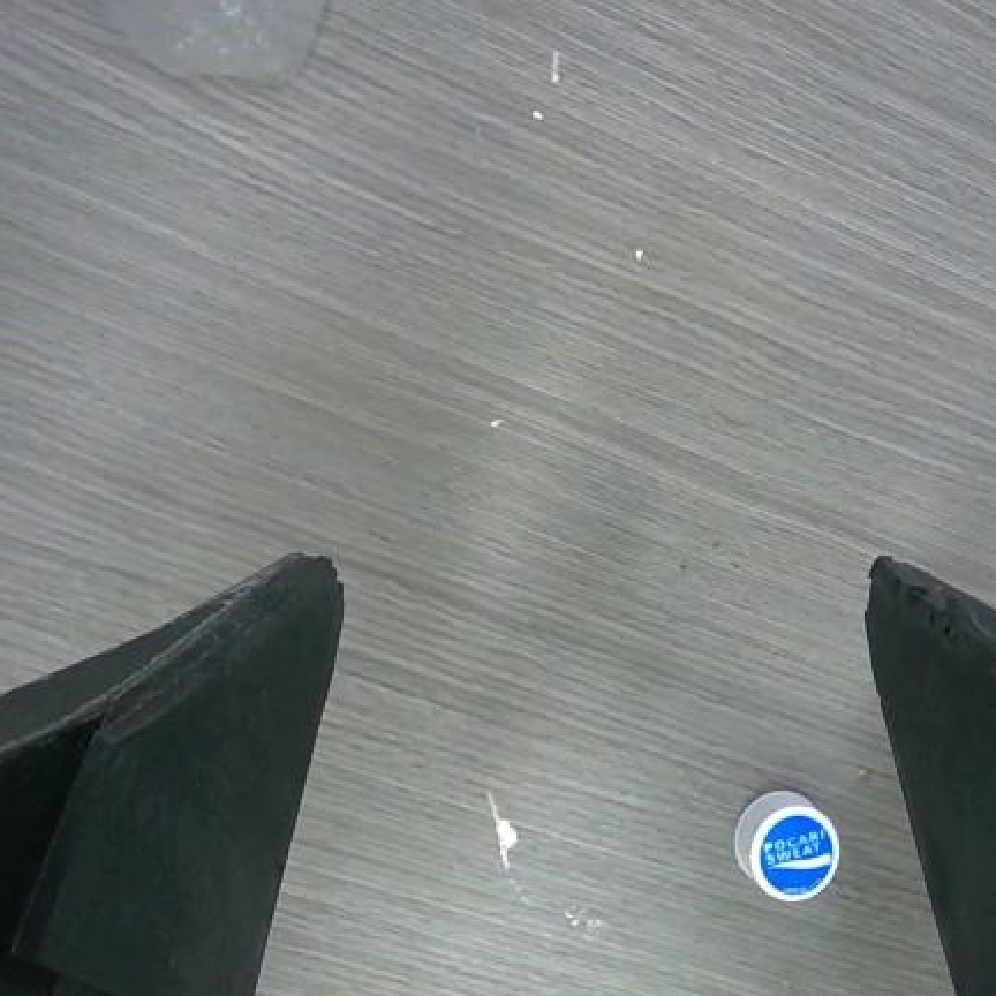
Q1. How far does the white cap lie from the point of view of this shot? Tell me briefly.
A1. Approximately 27.7 centimeters.

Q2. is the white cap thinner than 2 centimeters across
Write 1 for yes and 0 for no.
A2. 0

